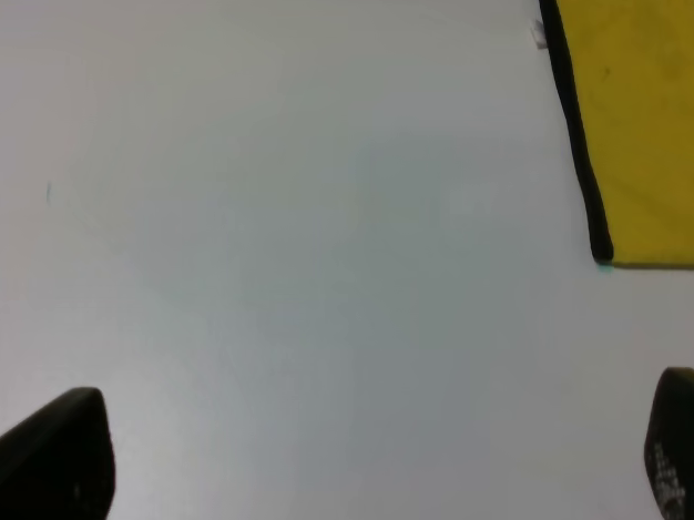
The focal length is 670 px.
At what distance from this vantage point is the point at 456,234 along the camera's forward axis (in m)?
0.37

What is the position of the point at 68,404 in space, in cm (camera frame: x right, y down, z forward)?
(-4.6, 2.4, 11.2)

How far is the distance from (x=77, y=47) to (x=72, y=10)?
3.1 cm

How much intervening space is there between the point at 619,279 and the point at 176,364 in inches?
9.15

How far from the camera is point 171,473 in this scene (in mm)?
296

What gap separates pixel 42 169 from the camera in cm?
36.7

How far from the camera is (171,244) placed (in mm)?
351

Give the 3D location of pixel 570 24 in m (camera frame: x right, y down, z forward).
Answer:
(0.147, -0.155, 0.446)

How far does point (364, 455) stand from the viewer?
30.7cm

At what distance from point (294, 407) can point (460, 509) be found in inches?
3.43

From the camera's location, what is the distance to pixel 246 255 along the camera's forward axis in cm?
35.1

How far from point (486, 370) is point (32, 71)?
30.8 cm

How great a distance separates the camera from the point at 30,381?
311mm

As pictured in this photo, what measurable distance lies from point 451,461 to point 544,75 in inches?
9.91

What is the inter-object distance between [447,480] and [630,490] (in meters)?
0.08

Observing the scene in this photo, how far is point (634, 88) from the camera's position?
421mm

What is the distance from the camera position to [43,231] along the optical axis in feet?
1.15

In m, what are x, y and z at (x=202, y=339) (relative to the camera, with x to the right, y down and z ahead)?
(-0.070, 0.039, 0.327)
